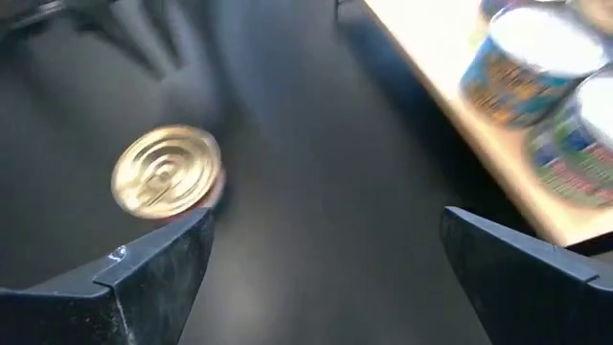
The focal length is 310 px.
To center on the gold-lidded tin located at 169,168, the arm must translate left.
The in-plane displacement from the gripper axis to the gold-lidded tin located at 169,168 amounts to 13.1cm to the left and 3.7cm down.
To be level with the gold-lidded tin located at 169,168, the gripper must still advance 16.3cm.
